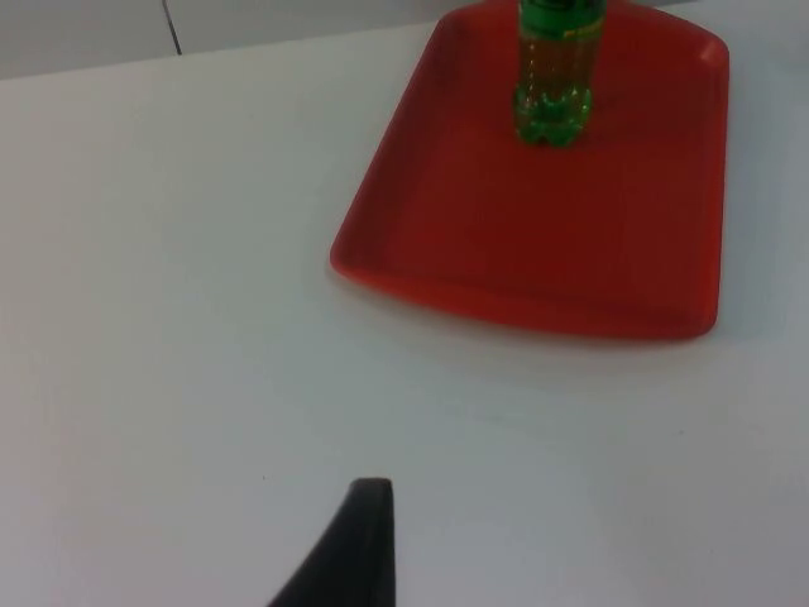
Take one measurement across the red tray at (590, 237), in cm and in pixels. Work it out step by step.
Physical size ≈ 25.6 cm
Edge pixels: (376, 152), (723, 177)
Size in the image = √((723 − 376)² + (177 − 152)²) = 348 px
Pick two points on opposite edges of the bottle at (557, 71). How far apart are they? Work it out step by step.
Physical size ≈ 5.1 cm
Edge pixels: (520, 70), (591, 73)
Size in the image = √((591 − 520)² + (73 − 70)²) = 71 px
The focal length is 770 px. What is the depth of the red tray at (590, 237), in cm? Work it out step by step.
Distance = focal length × physical size ÷ size in the image = 770 × 25.6 ÷ 348 = 56.6 cm
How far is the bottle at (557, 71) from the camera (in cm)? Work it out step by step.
Distance = focal length × physical size ÷ size in the image = 770 × 5.1 ÷ 71 = 55.3 cm
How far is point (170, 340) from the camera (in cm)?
50.2
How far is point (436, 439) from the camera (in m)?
0.449
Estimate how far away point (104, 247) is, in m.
0.560
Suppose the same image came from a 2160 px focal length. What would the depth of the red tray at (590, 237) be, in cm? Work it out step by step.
Distance = focal length × physical size ÷ size in the image = 2160 × 25.6 ÷ 348 = 158.9 cm
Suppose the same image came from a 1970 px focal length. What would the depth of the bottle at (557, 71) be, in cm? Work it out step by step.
Distance = focal length × physical size ÷ size in the image = 1970 × 5.1 ÷ 71 = 141.5 cm
